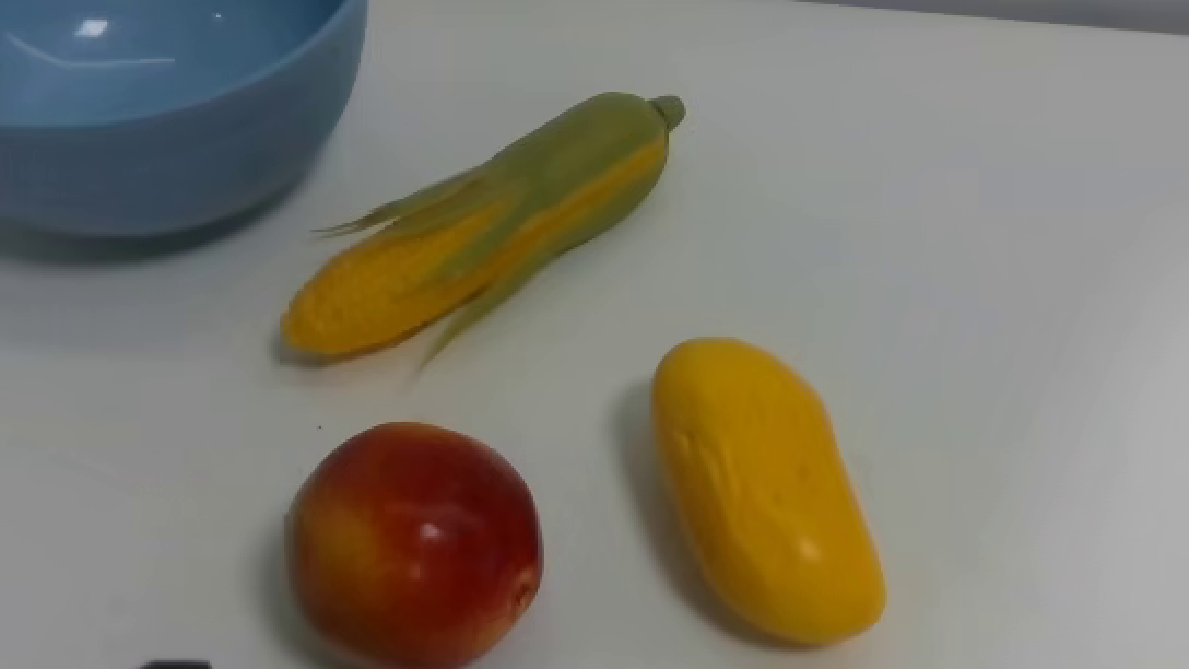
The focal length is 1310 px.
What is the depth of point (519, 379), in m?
0.513
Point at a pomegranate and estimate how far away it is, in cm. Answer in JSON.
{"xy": [414, 545], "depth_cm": 38.2}
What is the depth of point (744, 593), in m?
0.423
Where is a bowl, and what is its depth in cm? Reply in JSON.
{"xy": [162, 73], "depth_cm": 59.2}
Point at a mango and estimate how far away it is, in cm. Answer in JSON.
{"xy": [768, 490], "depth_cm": 42.3}
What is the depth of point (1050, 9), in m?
0.718
